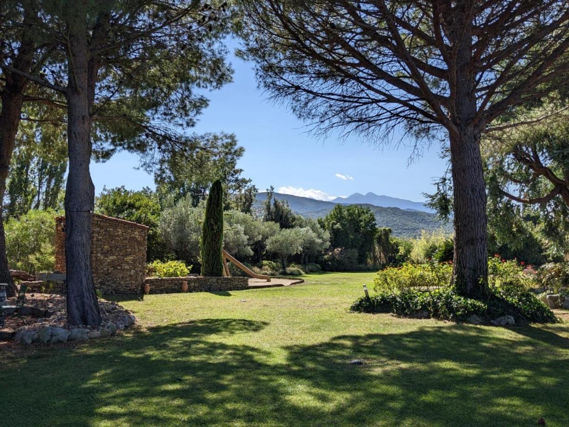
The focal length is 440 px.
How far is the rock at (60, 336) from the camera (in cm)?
663.3
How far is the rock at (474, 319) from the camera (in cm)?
798.0
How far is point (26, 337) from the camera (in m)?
6.508
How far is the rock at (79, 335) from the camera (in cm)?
682.0
